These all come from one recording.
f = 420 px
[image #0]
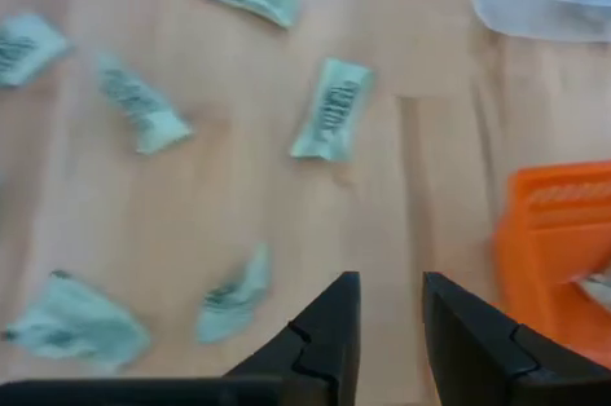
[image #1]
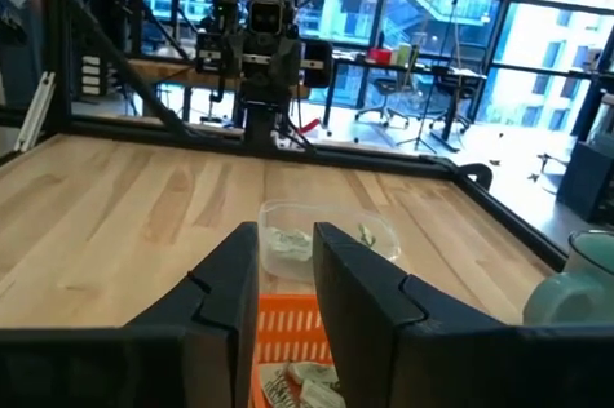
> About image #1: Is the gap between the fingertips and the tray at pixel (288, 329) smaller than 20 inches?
Yes.
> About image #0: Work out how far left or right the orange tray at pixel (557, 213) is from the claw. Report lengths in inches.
Right: 3.2 inches.
